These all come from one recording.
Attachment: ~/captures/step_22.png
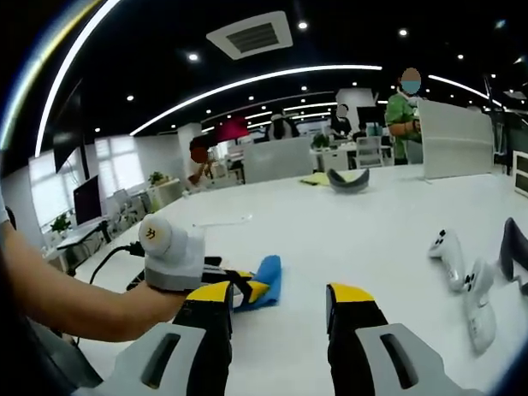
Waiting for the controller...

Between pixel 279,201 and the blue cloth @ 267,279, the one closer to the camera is the blue cloth @ 267,279.
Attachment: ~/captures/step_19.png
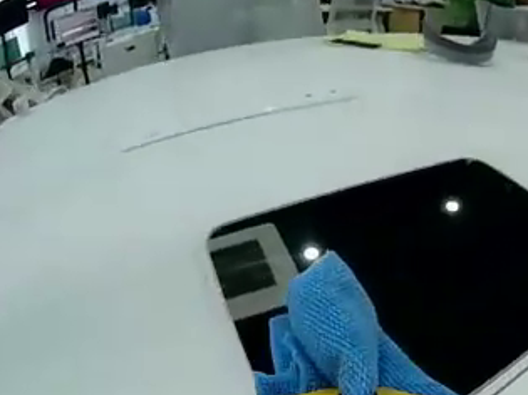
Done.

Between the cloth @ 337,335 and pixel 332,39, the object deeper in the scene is pixel 332,39.
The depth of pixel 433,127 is 33.3 centimeters.
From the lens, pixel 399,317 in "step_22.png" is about 13.8 centimeters away.
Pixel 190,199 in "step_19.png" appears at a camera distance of 27.1 centimeters.
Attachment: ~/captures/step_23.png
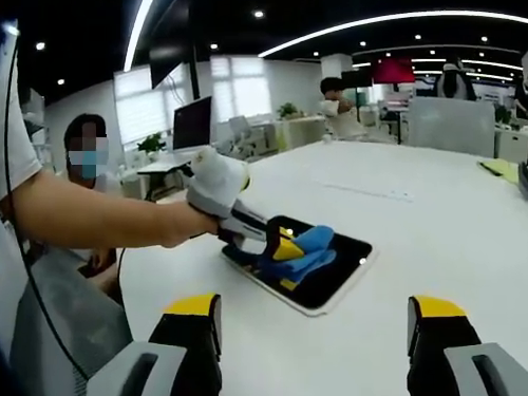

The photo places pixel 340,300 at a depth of 24.0 centimeters.
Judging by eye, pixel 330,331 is 20.4 centimeters from the camera.
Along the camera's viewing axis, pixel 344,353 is 17.2 centimeters out.
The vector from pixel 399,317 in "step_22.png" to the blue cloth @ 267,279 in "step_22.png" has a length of 20.6 centimeters.
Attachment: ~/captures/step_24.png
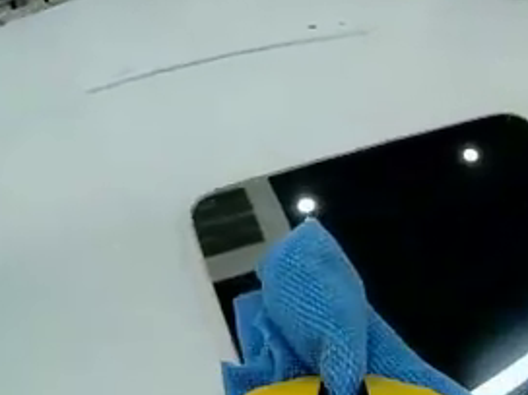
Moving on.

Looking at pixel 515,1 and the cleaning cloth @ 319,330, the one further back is pixel 515,1.
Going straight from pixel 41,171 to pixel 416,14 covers 44.3 centimeters.
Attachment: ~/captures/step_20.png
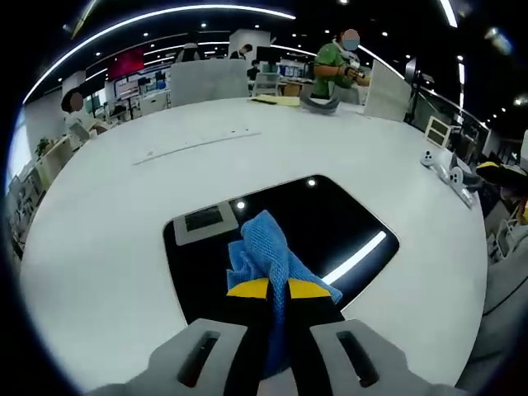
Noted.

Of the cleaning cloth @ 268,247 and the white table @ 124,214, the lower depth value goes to the cleaning cloth.
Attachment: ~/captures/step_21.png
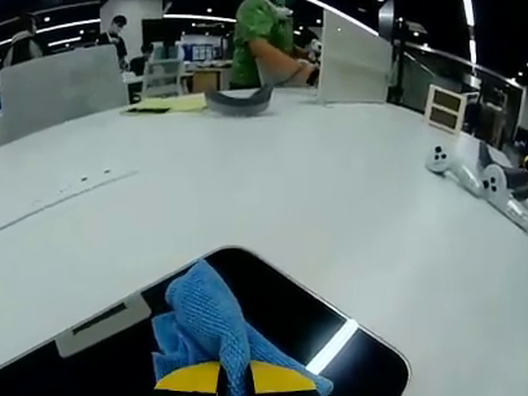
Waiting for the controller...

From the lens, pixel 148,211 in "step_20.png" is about 18.0 centimeters away.
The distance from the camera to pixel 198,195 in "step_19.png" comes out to 27.5 centimeters.
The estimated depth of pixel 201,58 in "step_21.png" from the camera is 499.5 centimeters.
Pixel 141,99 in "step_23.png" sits 366.2 centimeters from the camera.
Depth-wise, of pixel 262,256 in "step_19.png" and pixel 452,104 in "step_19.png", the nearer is pixel 262,256 in "step_19.png".
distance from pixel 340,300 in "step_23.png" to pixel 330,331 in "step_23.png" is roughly 4.8 centimeters
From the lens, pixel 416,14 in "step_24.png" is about 44.9 centimeters away.
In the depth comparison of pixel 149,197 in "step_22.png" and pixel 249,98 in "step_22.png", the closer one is pixel 149,197 in "step_22.png".
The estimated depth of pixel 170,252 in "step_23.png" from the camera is 43.1 centimeters.
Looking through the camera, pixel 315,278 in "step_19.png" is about 13.2 centimeters away.
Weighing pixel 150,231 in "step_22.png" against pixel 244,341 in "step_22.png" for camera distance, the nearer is pixel 150,231 in "step_22.png".
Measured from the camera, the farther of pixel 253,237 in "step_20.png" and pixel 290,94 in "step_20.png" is pixel 290,94 in "step_20.png".
